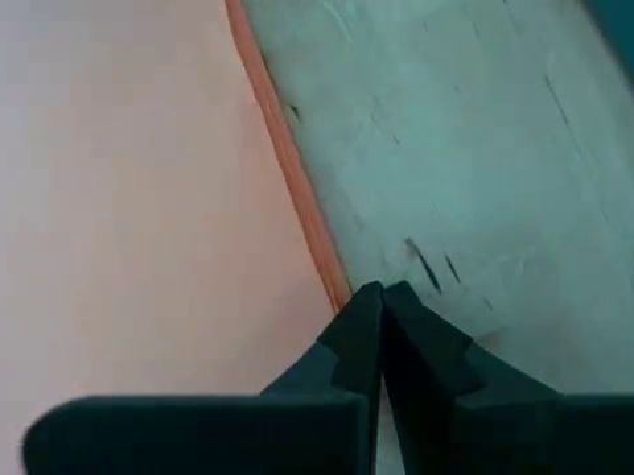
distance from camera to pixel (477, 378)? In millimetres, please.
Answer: 60
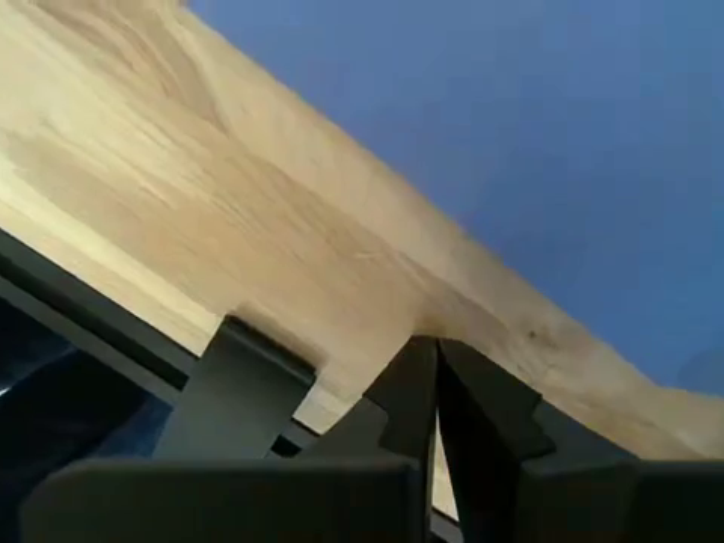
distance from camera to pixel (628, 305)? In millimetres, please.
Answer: 82
